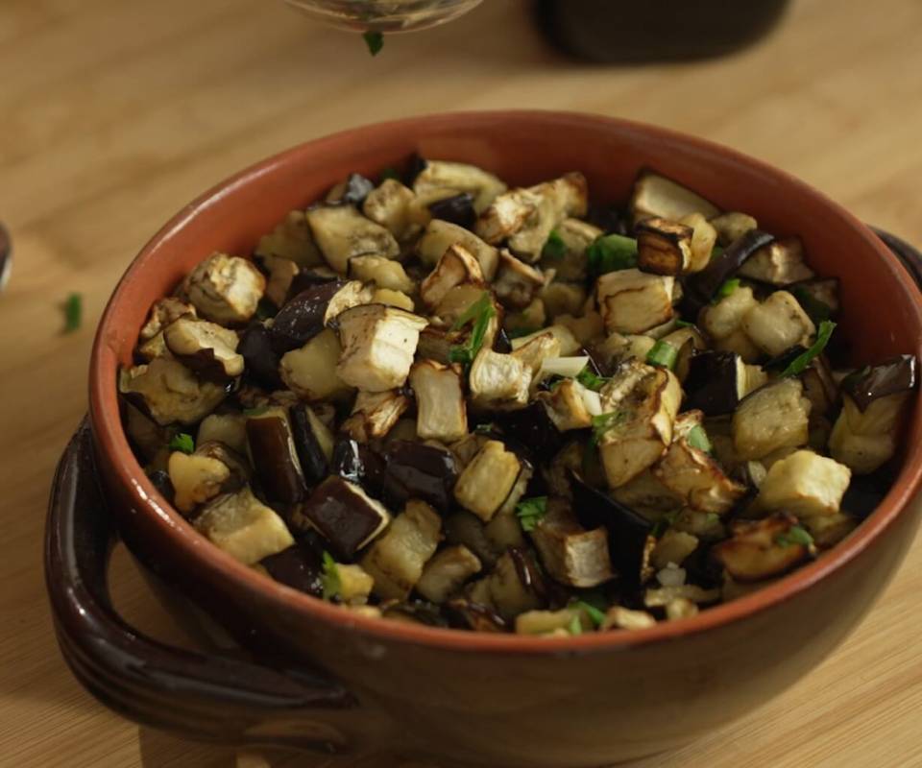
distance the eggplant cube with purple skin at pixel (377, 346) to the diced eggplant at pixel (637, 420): 6.4 centimetres
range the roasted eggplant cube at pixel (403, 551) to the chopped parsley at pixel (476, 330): 6.4 centimetres
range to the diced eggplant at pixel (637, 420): 50.8 centimetres
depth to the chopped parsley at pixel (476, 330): 53.3 centimetres
